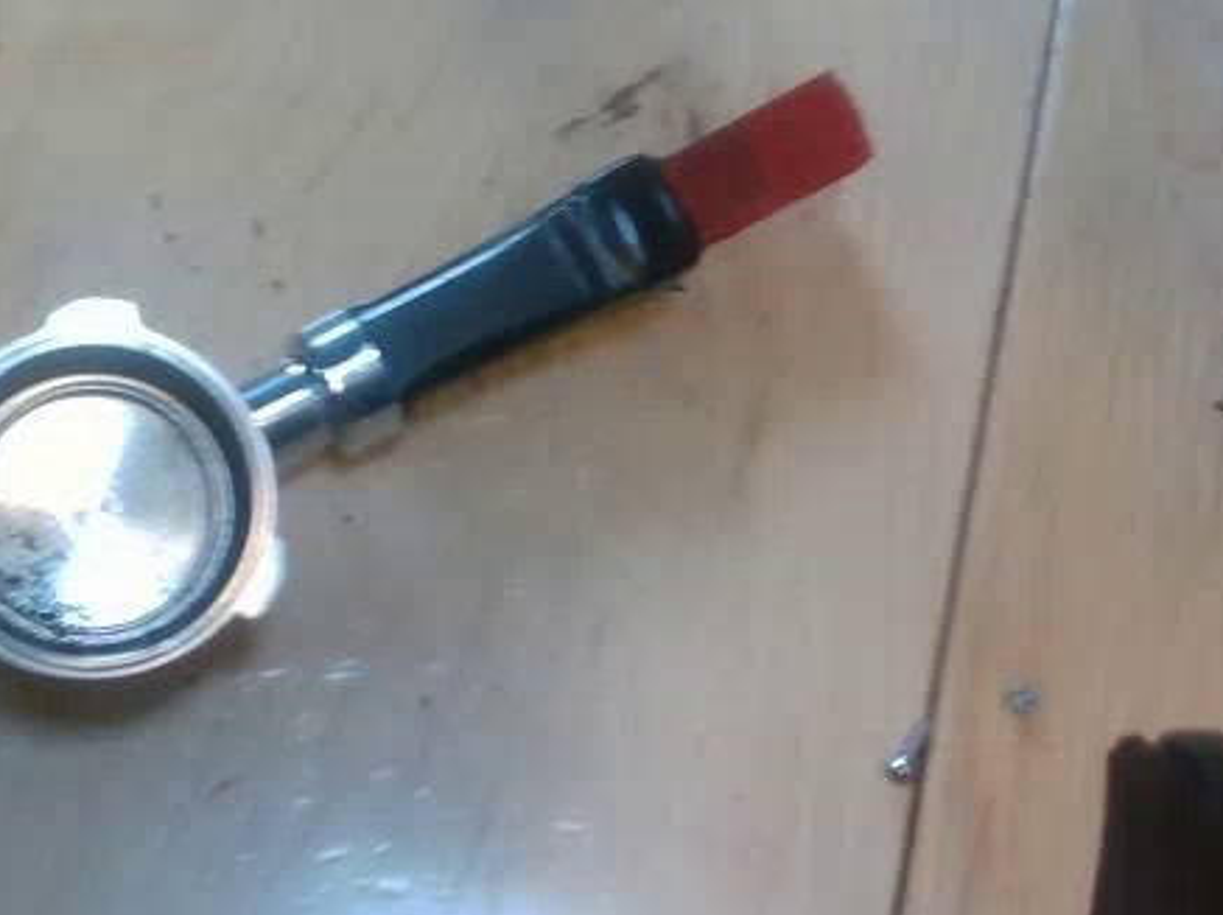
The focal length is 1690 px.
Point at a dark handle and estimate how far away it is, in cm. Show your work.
Position in the image: (619, 230)
Opposite edges: (381, 352), (679, 203)
Span in the image = √((679 − 381)² + (352 − 203)²) = 333 px
Physical span ≈ 6.9 cm
Distance = focal length × physical span / span in the image = 1690 × 6.9 / 333 = 35.0 cm
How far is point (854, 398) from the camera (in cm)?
35.4
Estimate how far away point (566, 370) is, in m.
0.350
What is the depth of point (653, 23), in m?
0.388
